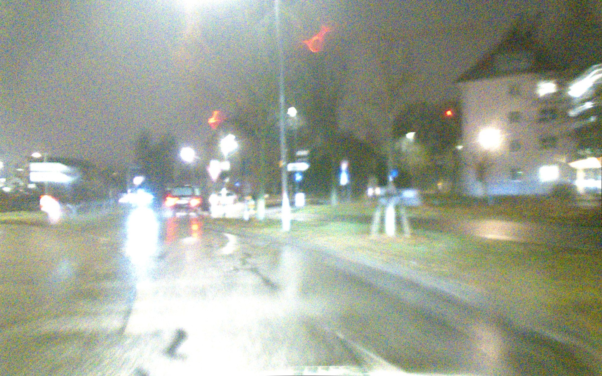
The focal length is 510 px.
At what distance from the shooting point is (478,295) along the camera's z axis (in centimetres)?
682

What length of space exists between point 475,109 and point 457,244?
144ft

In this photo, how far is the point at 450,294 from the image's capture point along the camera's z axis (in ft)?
24.2

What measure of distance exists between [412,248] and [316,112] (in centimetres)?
1057

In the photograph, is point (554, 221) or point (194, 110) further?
point (194, 110)

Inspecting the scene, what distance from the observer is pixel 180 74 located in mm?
23727

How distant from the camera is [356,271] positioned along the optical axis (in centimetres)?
965

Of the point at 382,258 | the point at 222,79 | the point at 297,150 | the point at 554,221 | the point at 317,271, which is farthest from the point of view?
the point at 297,150

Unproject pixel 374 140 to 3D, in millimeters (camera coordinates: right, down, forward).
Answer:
(2006, -1230, 14711)

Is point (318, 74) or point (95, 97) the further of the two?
point (95, 97)

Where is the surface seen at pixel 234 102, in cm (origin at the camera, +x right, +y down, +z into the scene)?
(-284, -311, 2003)

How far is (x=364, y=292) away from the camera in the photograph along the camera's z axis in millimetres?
7577

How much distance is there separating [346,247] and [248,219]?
14.4 metres

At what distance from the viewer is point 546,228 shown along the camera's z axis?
1535 centimetres

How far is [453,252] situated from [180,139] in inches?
741

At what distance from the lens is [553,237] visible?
13.1 metres

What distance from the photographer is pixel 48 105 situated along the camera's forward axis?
27856mm

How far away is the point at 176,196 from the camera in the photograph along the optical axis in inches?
1263

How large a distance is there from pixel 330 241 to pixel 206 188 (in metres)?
15.0

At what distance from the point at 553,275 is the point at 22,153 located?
1086 inches

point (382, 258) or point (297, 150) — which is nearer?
point (382, 258)

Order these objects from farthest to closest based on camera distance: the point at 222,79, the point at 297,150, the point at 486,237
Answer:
1. the point at 297,150
2. the point at 222,79
3. the point at 486,237

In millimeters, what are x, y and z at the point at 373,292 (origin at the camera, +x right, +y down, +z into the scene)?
(1016, 1538, 7583)
